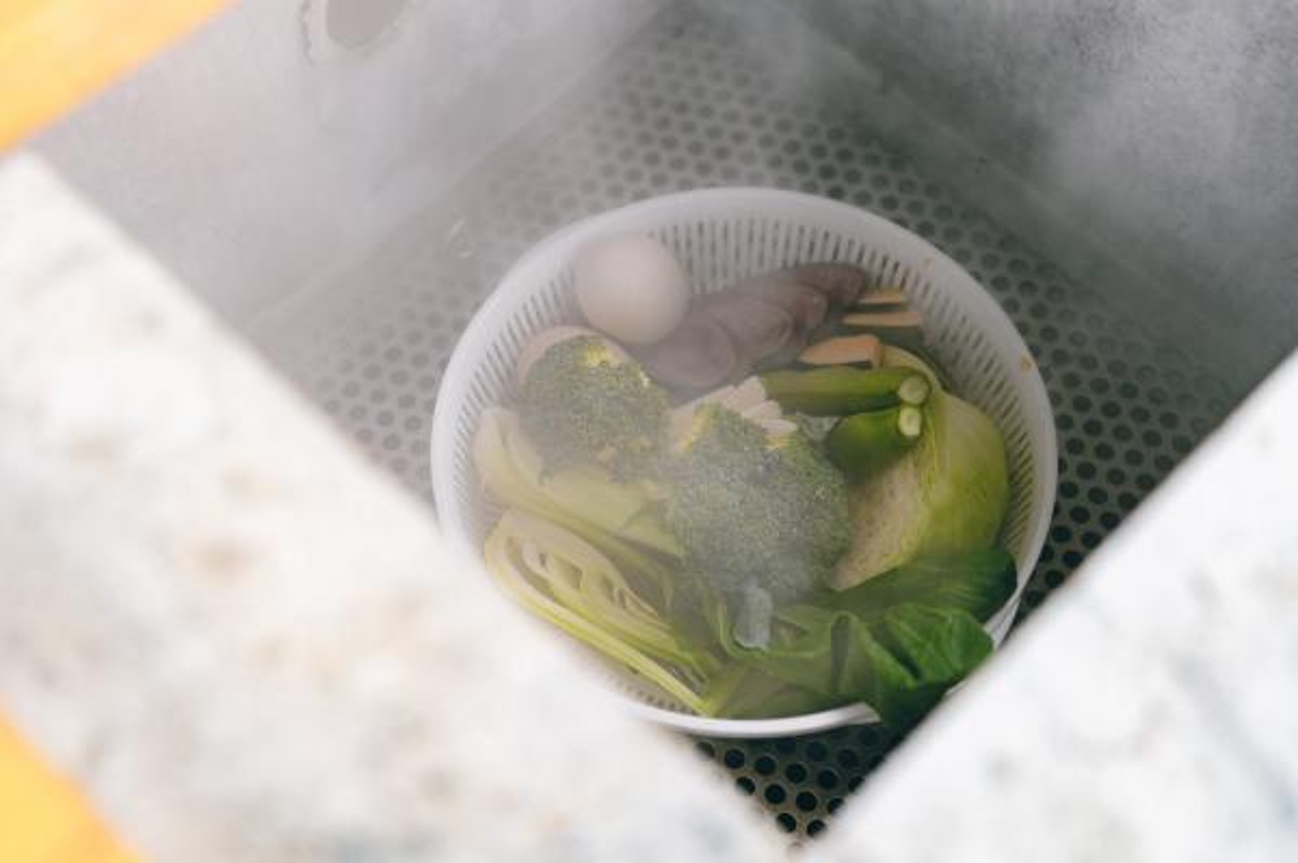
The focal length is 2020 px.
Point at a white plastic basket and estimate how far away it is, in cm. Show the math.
Pixel: (719, 262)
Edges: (455, 357), (1039, 375)
Apparent size = sqrt((1039 - 455)^2 + (375 - 357)^2) = 584 px
Real size: about 24.4 cm
Distance from the camera = focal length * real size / apparent size = 2020 * 24.4 / 584 = 84.4 cm
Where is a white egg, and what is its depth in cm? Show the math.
Pixel: (632, 288)
Edges: (578, 258), (680, 319)
Apparent size = sqrt((680 - 578)^2 + (319 - 258)^2) = 119 px
Real size: about 4.9 cm
Distance from the camera = focal length * real size / apparent size = 2020 * 4.9 / 119 = 83.2 cm
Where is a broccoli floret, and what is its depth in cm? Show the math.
Pixel: (756, 509)
Edges: (693, 416), (810, 591)
Apparent size = sqrt((810 - 693)^2 + (591 - 416)^2) = 211 px
Real size: about 8.2 cm
Distance from the camera = focal length * real size / apparent size = 2020 * 8.2 / 211 = 78.5 cm
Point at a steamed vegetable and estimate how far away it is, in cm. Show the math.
Pixel: (870, 643)
Edges: (704, 699), (1013, 591)
Apparent size = sqrt((1013 - 704)^2 + (699 - 591)^2) = 327 px
Real size: about 12.1 cm
Distance from the camera = focal length * real size / apparent size = 2020 * 12.1 / 327 = 74.7 cm
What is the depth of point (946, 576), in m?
0.757
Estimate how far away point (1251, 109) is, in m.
0.762
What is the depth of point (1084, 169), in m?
0.843
